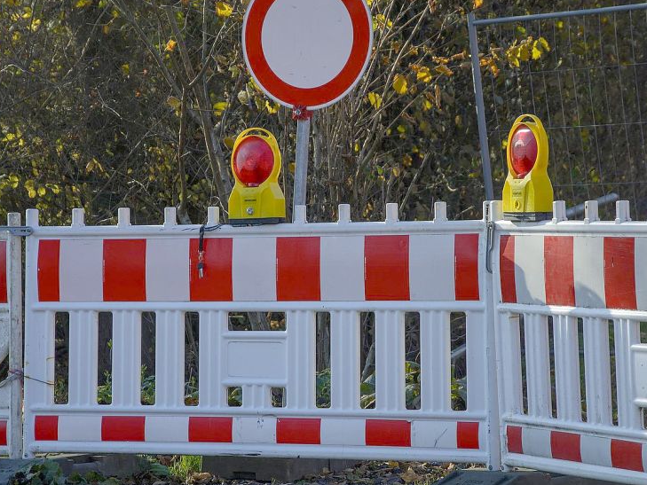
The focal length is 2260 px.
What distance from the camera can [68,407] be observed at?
11172 millimetres

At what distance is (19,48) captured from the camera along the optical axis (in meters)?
20.1

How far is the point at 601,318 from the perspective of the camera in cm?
968

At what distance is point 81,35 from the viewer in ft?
69.4

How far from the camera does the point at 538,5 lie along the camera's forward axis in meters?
21.2

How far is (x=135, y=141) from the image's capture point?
21.1 m

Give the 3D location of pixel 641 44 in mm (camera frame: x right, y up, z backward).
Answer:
(2008, 1251, -14250)

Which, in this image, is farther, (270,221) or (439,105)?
(439,105)

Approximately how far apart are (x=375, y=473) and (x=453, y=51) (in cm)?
899

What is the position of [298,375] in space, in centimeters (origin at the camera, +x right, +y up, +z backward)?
(-12, -64, -1077)

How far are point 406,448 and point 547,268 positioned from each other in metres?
1.17

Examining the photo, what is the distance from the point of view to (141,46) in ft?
68.8

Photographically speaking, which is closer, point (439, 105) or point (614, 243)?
point (614, 243)

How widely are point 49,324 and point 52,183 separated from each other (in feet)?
32.7

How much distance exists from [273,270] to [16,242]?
4.54 ft

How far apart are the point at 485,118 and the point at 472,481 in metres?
6.44

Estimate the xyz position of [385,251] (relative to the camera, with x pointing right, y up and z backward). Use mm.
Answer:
(291, -42, -10570)

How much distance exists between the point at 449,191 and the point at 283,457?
932 cm

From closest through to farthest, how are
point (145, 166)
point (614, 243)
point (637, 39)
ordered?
point (614, 243), point (637, 39), point (145, 166)

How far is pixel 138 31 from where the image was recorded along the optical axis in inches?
663

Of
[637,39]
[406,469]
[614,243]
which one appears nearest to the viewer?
[614,243]

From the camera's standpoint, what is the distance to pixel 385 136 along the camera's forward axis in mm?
19609
